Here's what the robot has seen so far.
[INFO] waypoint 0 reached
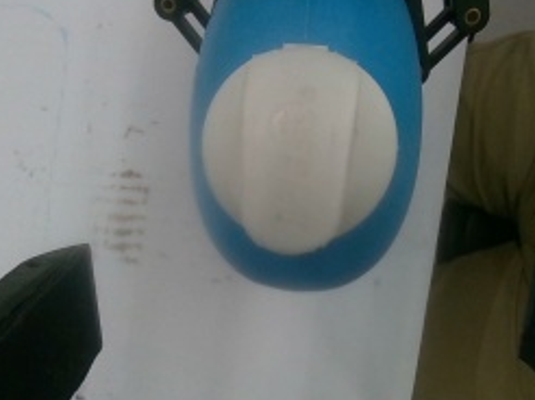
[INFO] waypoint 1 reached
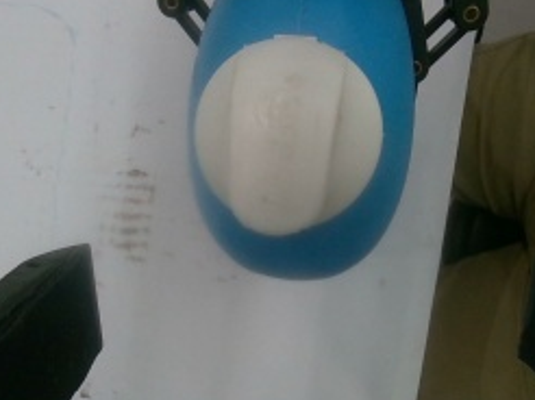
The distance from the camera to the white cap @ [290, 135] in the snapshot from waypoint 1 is eight centimetres.
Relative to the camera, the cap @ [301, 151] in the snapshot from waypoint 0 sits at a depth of seven centimetres.
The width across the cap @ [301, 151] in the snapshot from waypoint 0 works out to three centimetres.
